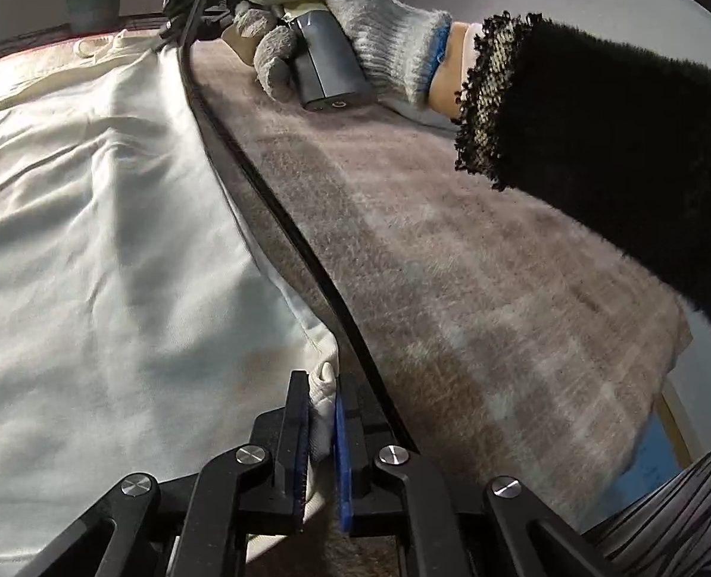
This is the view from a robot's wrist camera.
Give the pixel coordinates of the plaid blanket. If something is missing from the image, reply "missing". Answer: (467, 284)
At what distance from the camera does the spot at (364, 504) appear? [m] Answer: The spot at (364, 504) has a depth from the camera of 0.069 m.
In this picture, how far from the camera is the spot at (567, 404)? [m] Answer: The camera sees the spot at (567, 404) at a depth of 0.189 m.
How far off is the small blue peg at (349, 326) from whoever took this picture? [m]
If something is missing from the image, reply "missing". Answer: missing
